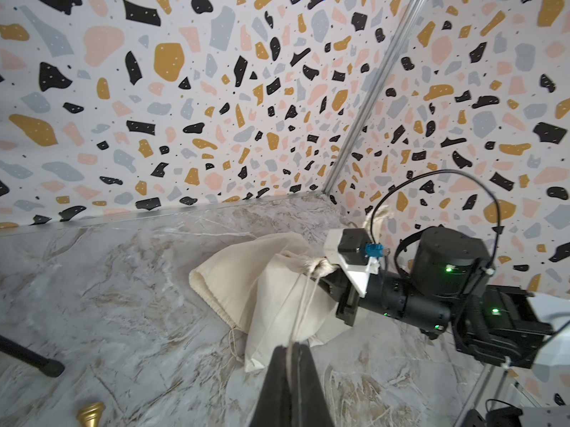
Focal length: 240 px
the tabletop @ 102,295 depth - 44.2 centimeters
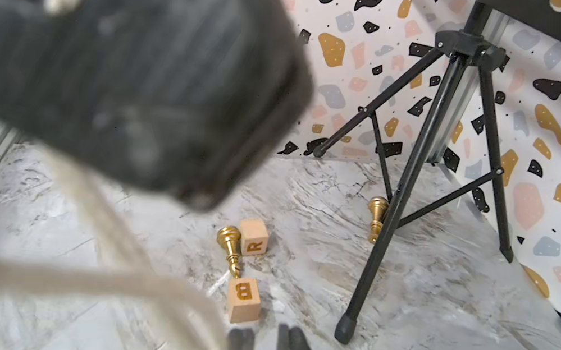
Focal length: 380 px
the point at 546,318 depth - 49.5 centimeters
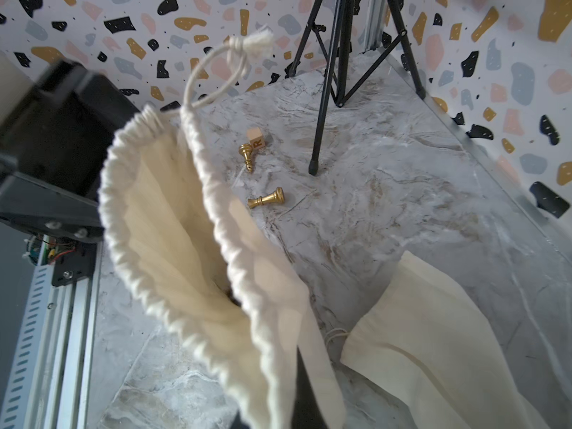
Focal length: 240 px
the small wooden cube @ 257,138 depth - 49.3 centimeters
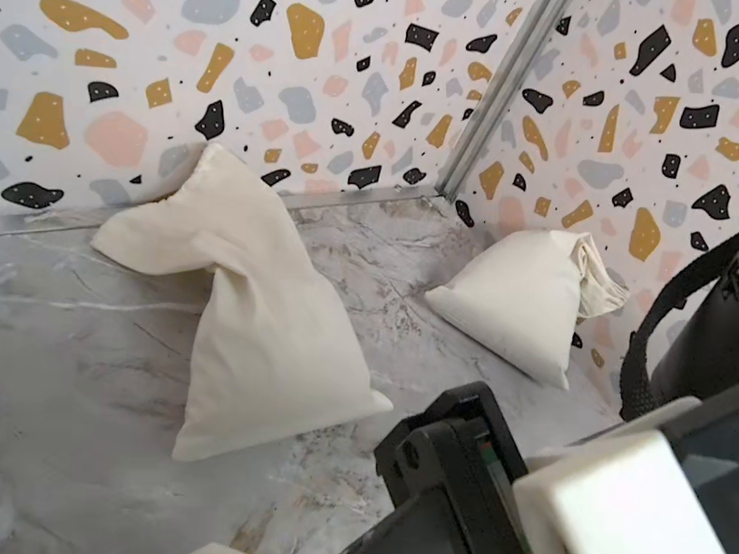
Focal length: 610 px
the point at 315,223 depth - 74.0 centimeters
